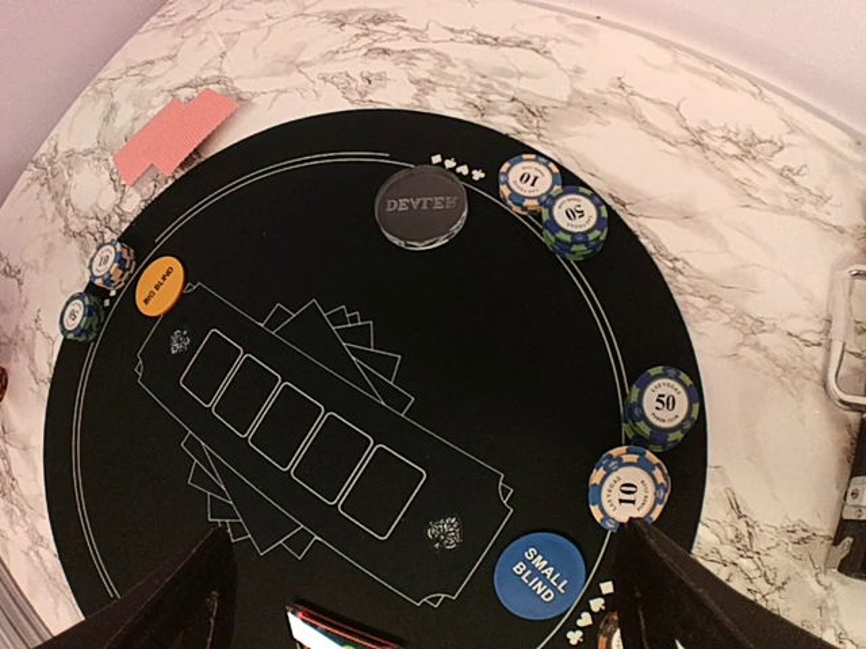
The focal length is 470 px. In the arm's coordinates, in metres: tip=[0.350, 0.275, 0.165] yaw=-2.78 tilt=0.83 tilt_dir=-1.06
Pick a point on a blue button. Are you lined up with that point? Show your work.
Blue button: pixel (539, 580)
Where the gripper would land if lowered straight down: (470, 517)
Offset right in the image ≈ 0.035 m
Offset up in the image ≈ -0.037 m
Image right, in the arm's axes = (cos(yaw), sin(yaw)) = (cos(-2.78), sin(-2.78)) = (-0.935, -0.354)
Image up, in the arm's axes = (-sin(yaw), cos(yaw)) = (0.354, -0.935)
Move = offset right × image right + offset up × image up = 0.035 × (-0.935, -0.354) + (-0.037) × (0.354, -0.935) = (-0.046, 0.022) m
New position = tip + move = (0.350, 0.275) + (-0.046, 0.022) = (0.304, 0.297) m
Distance to move = √((-0.046)² + 0.022²) = 0.051 m
Lined up (within 0.02 m)? 0.051 ≥ 0.02, so no
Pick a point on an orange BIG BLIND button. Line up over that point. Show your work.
Orange BIG BLIND button: pixel (160, 283)
Where the gripper would land if lowered straight down: (470, 517)
Offset right in the image ≈ -0.226 m
Offset up in the image ≈ 0.158 m
Image right, in the arm's axes = (cos(yaw), sin(yaw)) = (cos(-2.78), sin(-2.78)) = (-0.935, -0.354)
Image up, in the arm's axes = (-sin(yaw), cos(yaw)) = (0.354, -0.935)
Move = offset right × image right + offset up × image up = -0.226 × (-0.935, -0.354) + 0.158 × (0.354, -0.935) = (0.267, -0.068) m
New position = tip + move = (0.350, 0.275) + (0.267, -0.068) = (0.617, 0.207) m
Distance to move = √(0.267² + (-0.068)²) = 0.276 m
Lined up before moving (within 0.02 m)? 0.276 ≥ 0.02, so no
